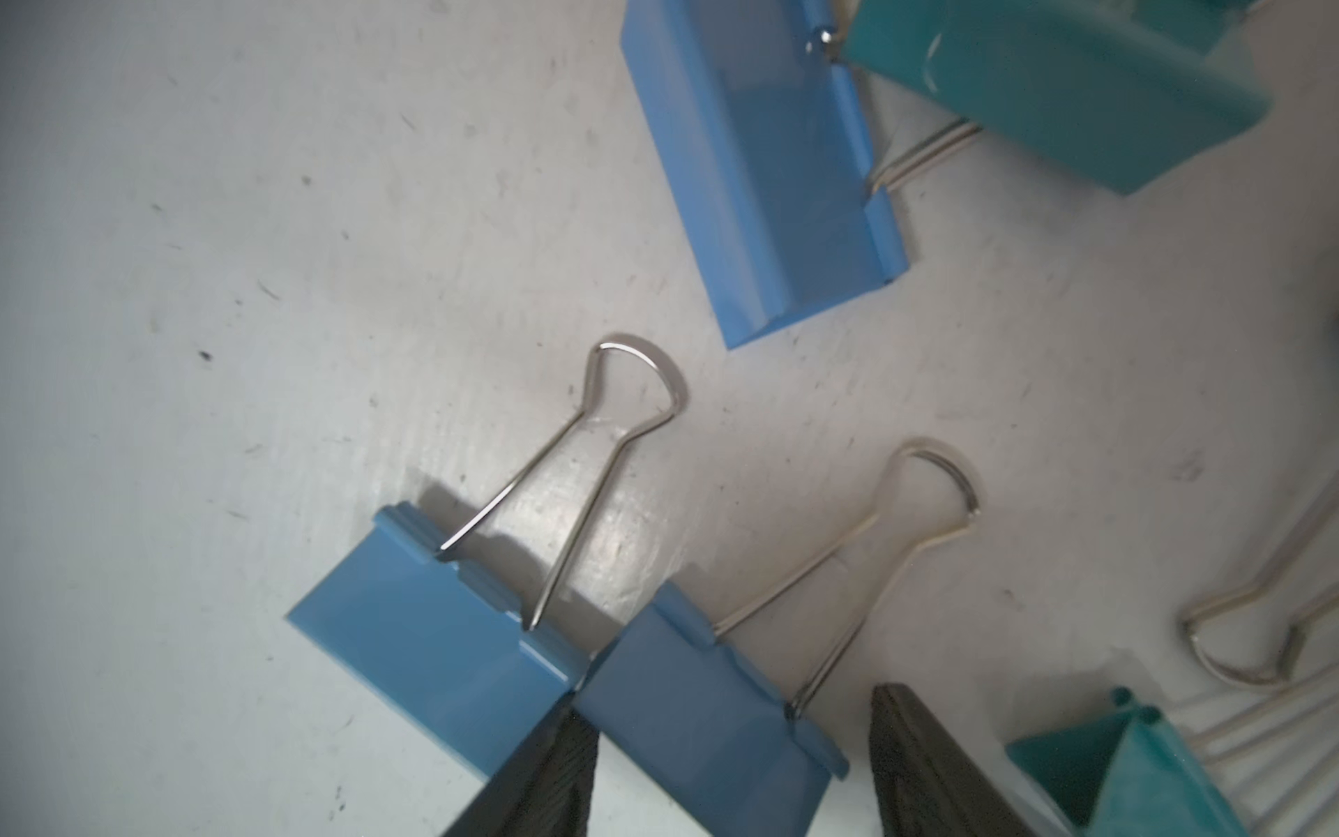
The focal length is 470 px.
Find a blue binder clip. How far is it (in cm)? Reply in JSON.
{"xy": [411, 614], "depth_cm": 9.1}
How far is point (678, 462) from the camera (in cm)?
9.2
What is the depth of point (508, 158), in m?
0.086
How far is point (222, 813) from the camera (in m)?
0.115
